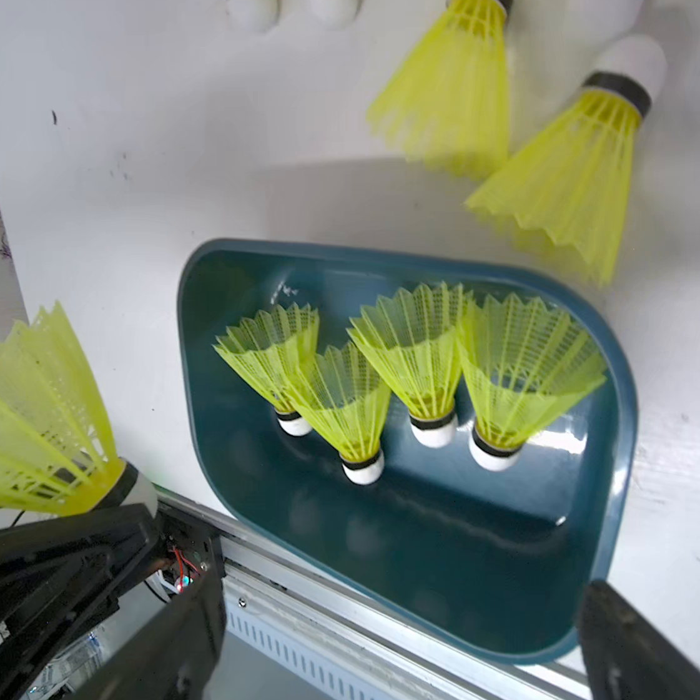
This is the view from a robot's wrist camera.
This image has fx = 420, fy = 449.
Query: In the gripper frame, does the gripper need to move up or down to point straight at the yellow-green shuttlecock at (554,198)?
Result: up
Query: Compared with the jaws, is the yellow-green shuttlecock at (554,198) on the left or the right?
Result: right
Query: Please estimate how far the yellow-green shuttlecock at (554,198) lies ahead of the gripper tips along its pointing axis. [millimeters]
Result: 89
